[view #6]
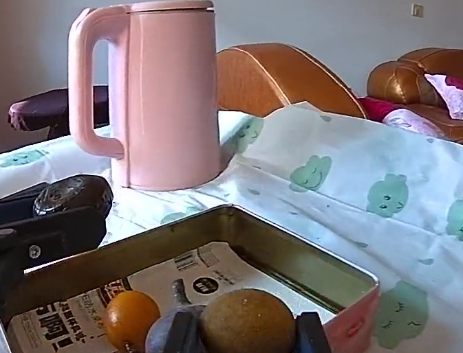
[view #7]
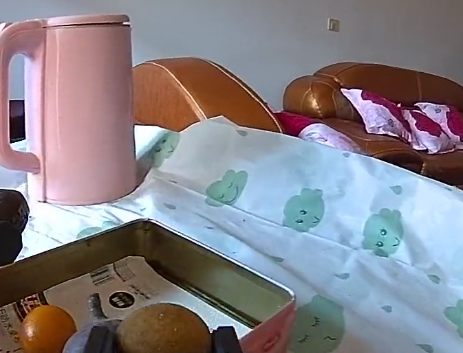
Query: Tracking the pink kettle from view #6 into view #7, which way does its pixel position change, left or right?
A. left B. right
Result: A
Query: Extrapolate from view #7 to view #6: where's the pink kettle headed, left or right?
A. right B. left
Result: A
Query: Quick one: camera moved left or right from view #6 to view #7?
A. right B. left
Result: A
